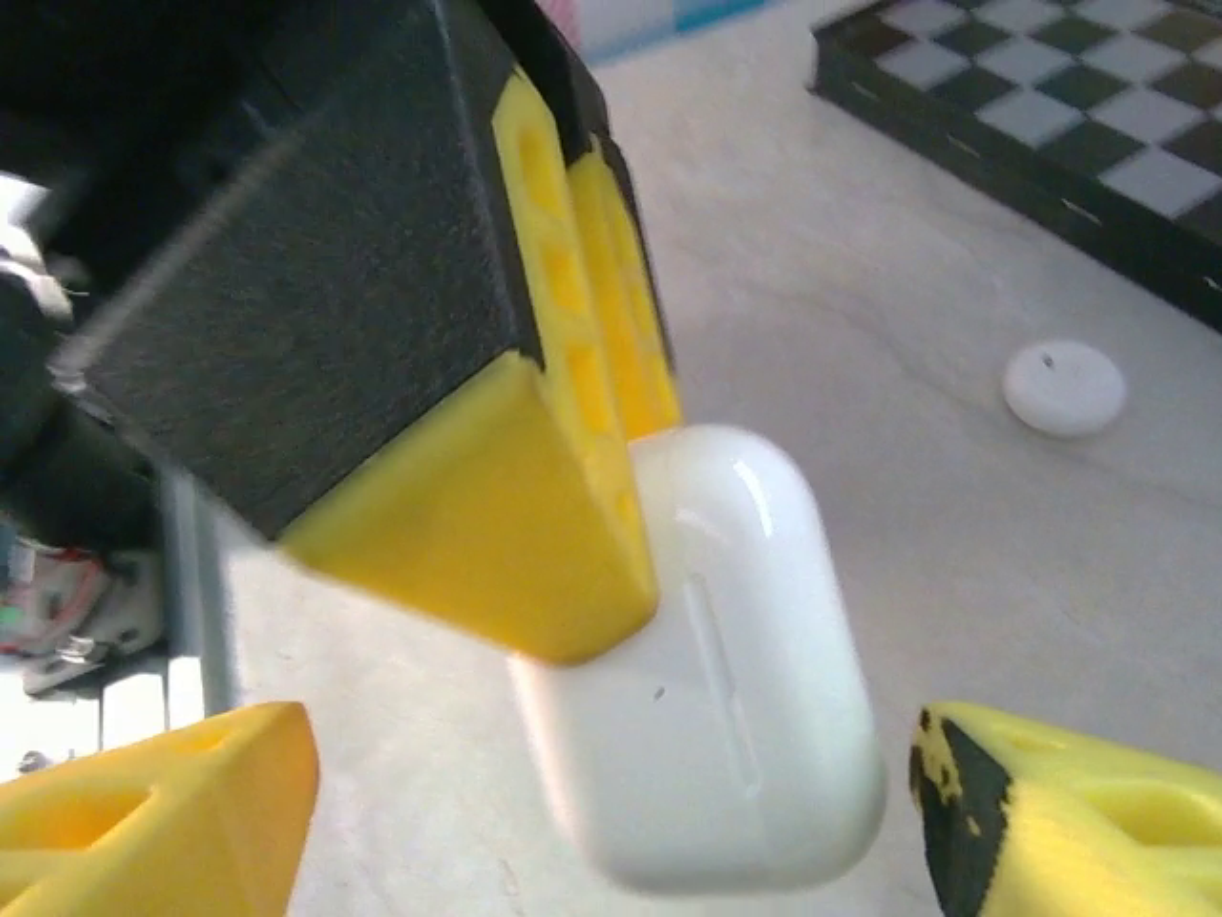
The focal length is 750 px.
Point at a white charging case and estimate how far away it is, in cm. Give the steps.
Pixel: (711, 763)
Edges: (525, 716), (847, 630)
Span in the image = sqrt((847 - 525)**2 + (716 - 630)**2) = 333 px
Physical span ~ 4.2 cm
Distance from the camera = focal length * physical span / span in the image = 750 * 4.2 / 333 = 9.5 cm
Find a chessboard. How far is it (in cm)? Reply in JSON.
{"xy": [1075, 109], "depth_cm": 40.7}
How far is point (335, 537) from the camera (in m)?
0.075
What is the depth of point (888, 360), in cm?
38.0
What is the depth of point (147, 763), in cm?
7.4
